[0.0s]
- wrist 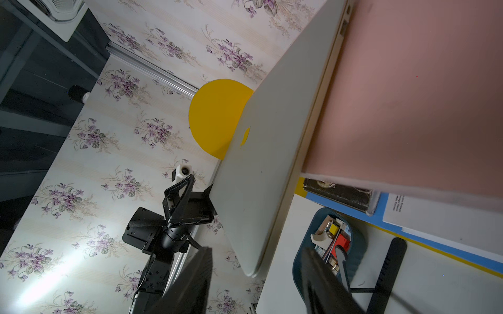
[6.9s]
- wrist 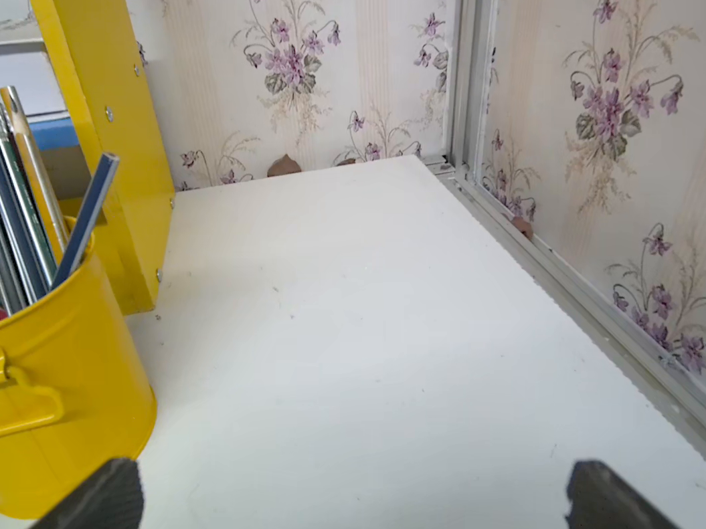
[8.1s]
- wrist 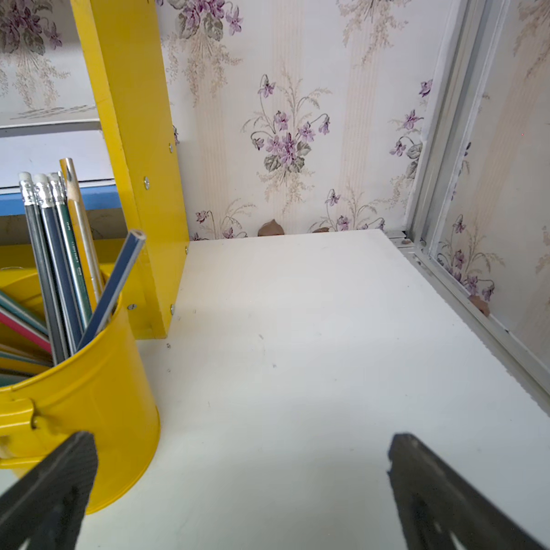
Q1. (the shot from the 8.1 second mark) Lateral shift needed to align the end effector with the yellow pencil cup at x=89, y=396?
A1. My estimate is 7.5 cm to the left.

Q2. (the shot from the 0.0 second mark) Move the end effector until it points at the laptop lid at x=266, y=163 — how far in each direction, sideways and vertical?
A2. About 1.0 cm to the right and 1.8 cm up.

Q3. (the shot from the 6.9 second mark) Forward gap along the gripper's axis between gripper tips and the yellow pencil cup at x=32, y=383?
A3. It's 8.0 cm.

